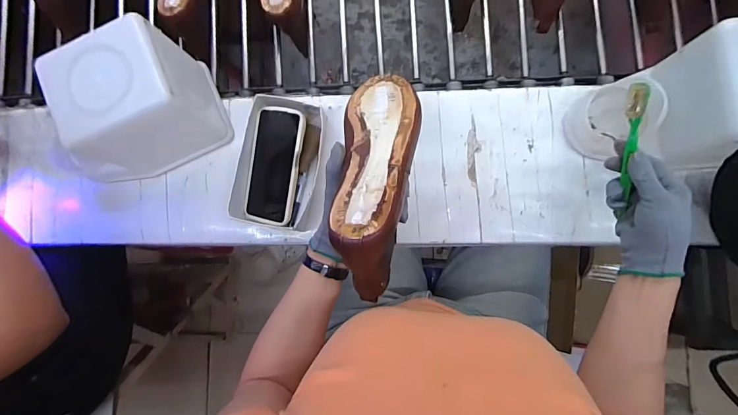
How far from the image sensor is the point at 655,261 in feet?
1.31

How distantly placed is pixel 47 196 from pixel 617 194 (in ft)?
2.79

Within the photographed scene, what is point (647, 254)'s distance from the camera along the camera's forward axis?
1.334 feet

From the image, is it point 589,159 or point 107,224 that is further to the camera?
point 107,224

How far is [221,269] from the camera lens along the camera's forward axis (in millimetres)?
1340

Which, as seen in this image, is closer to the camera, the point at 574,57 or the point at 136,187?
the point at 136,187

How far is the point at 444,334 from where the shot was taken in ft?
1.13

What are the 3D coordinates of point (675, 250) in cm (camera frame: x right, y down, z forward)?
(32.0, 4.5, 39.4)

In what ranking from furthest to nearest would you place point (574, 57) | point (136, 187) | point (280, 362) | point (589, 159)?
point (574, 57)
point (136, 187)
point (589, 159)
point (280, 362)

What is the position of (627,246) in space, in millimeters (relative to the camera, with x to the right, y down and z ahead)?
(293, 44, 427)

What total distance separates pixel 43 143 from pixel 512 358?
77.4 centimetres

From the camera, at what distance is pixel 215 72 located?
0.66 meters

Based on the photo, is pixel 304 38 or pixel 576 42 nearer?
pixel 304 38

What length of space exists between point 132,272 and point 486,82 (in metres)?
0.98

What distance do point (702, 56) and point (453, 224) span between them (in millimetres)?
347

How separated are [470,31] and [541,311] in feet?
1.89

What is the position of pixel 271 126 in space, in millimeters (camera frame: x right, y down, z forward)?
(-149, -125, 578)

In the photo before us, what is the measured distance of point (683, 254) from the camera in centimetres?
39.6

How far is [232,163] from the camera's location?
58.7cm

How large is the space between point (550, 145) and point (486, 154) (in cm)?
9.3

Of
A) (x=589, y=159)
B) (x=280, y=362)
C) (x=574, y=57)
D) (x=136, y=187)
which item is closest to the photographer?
(x=280, y=362)

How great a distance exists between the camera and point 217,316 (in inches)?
55.95

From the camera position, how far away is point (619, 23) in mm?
619
